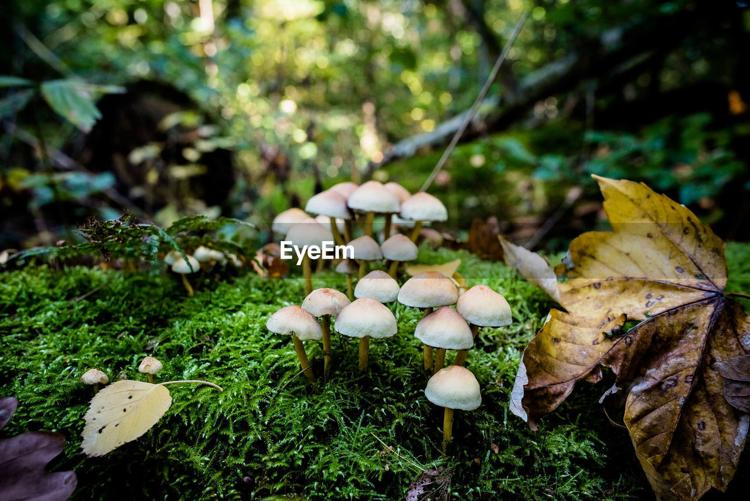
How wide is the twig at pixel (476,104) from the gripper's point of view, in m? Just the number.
0.004
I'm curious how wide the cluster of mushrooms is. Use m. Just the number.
0.110
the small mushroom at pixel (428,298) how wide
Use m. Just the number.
0.025
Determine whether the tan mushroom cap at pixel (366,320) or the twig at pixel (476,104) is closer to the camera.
tan mushroom cap
